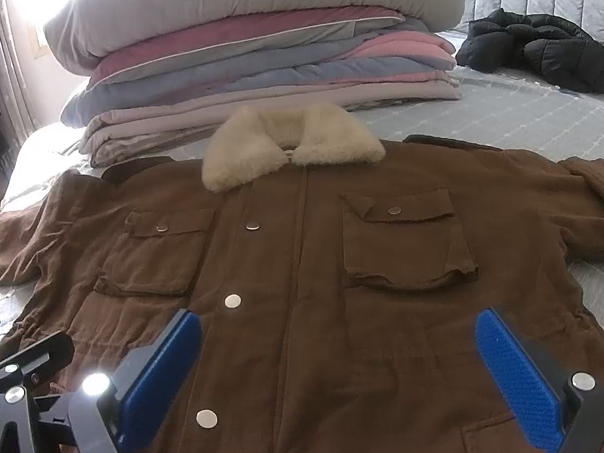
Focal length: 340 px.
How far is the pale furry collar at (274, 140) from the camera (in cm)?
52.8
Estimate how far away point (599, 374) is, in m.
0.19
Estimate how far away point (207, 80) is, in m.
0.60
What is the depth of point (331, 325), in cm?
28.1
